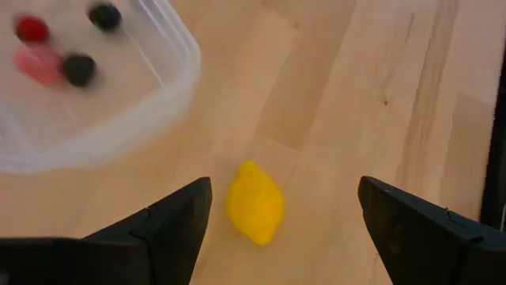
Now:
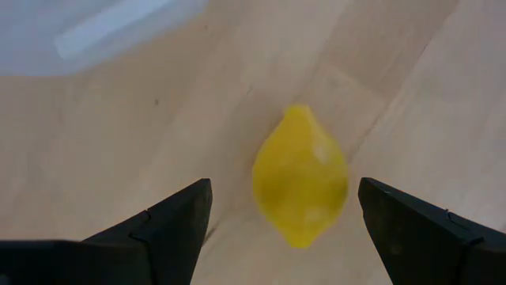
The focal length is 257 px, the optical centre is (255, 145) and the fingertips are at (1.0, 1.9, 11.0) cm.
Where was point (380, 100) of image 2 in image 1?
[295, 151]
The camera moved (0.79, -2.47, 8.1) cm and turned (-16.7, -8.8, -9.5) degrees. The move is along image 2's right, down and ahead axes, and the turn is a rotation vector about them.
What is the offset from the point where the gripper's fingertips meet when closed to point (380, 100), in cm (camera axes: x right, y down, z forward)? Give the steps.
Same point in image 1: (295, 151)
Lens distortion: small
Without the rotation = (295, 151) rotated by (16.7, 8.8, 9.5) degrees = (344, 84)
Parallax in x = 344 - 380 = -36 px
Pixels from centre = 344 - 255 = 89 px
Depth = (focal length * move right - pixels from centre * move ahead) / parallax = (257 * 0.79 - 89 * 8.1) / (-36) = (203.03 - 720.9) / (-36) = -517.87 / (-36) = 14.4 cm
Right of the camera = (x - centre x) * depth / focal length = (380 - 255) * 14.4 / 257 = 7.0 cm
Down from the camera = (y - centre y) * depth / focal length = (100 - 145) * 14.4 / 257 = -2.5 cm
From the fingertips = (right, down, depth) - fingertips = (7.0, -2.5, 14.4) - (1.0, 1.9, 11.0) = (6.0, -4.4, 3.4) cm
Would closing now pinch that exact spot? no
